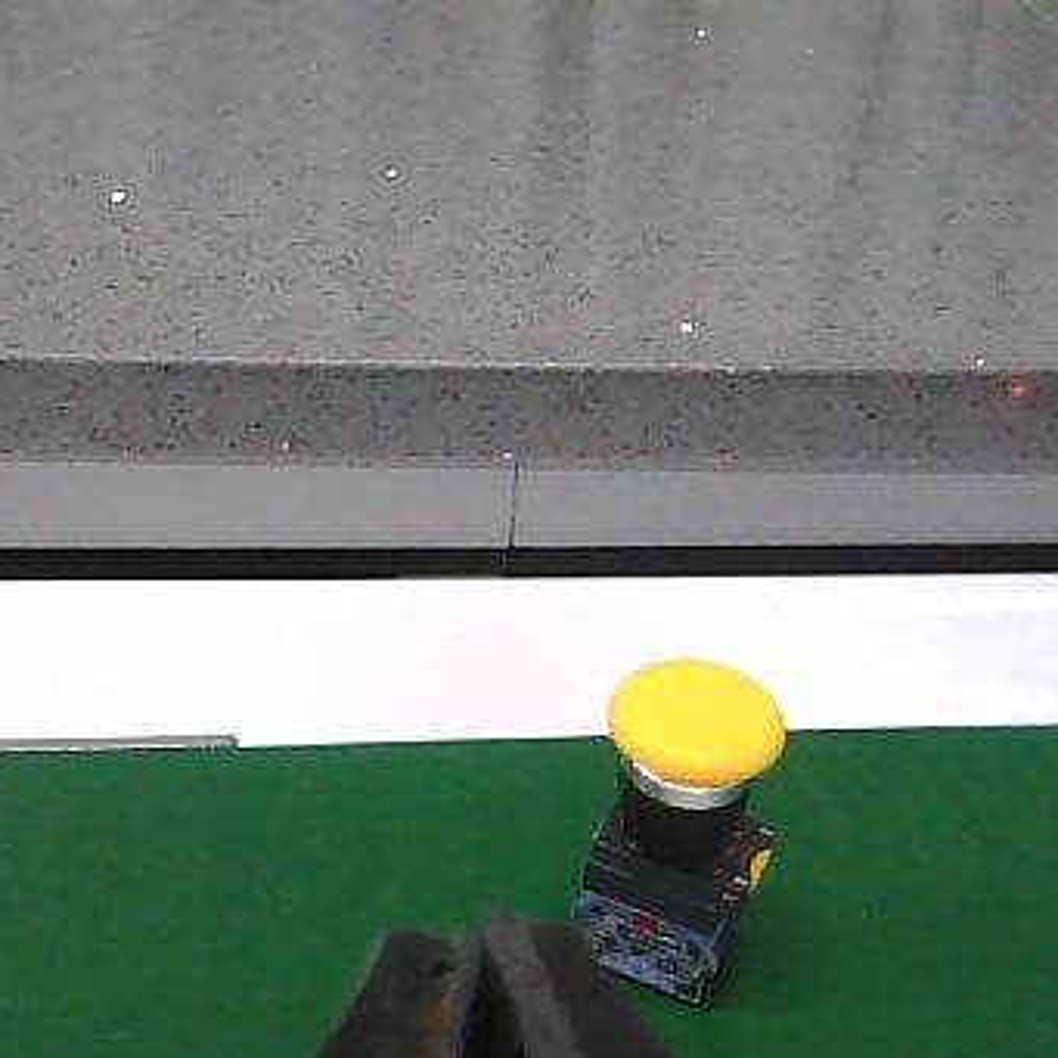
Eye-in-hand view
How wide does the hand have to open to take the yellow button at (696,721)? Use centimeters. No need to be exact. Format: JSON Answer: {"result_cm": 4}
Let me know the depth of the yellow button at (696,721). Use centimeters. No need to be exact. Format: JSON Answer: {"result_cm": 31}
